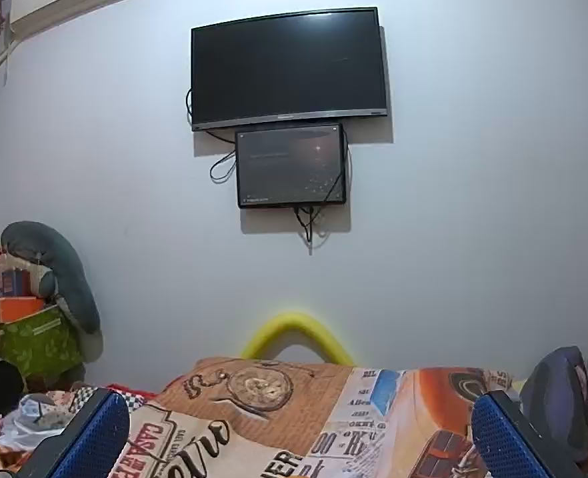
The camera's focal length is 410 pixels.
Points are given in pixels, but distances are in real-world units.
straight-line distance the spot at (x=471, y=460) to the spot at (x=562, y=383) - 101.4 cm
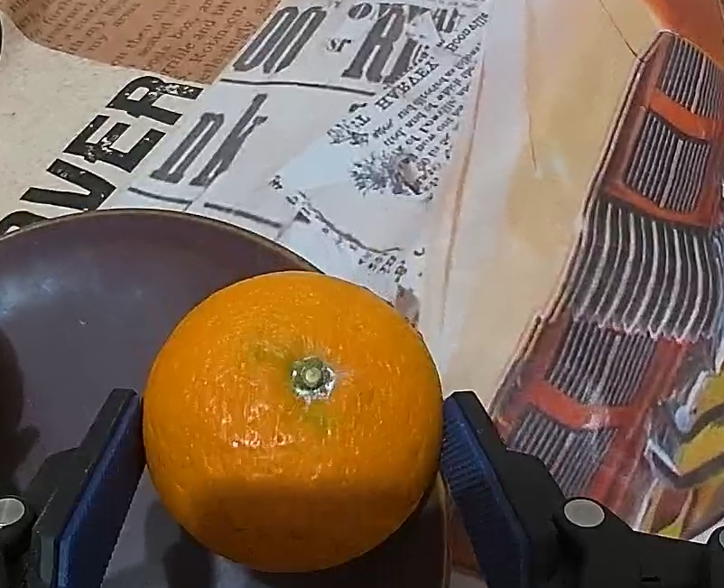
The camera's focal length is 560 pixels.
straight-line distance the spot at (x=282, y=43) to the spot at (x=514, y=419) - 20.3 cm
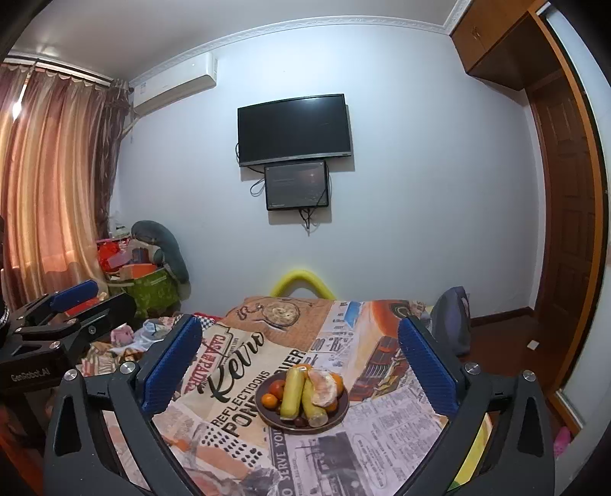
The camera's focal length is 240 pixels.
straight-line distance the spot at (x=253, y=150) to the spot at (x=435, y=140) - 124.3 cm
